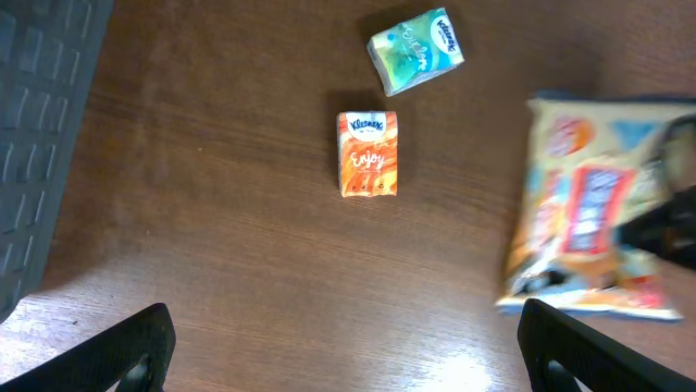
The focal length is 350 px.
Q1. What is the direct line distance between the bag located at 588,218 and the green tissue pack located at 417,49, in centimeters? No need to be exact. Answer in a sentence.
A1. The distance of the bag located at 588,218 from the green tissue pack located at 417,49 is about 25 cm.

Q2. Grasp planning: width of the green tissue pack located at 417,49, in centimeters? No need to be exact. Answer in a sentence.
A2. The width across the green tissue pack located at 417,49 works out to 7 cm.

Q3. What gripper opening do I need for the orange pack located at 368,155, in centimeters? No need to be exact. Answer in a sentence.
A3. The width across the orange pack located at 368,155 works out to 5 cm.

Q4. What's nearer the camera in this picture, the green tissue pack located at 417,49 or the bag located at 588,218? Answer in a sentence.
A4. The green tissue pack located at 417,49 and the bag located at 588,218 differ in depth, and the closer of them is the green tissue pack.

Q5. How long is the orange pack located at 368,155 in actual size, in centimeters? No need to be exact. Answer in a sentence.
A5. The length of the orange pack located at 368,155 is about 7 cm.

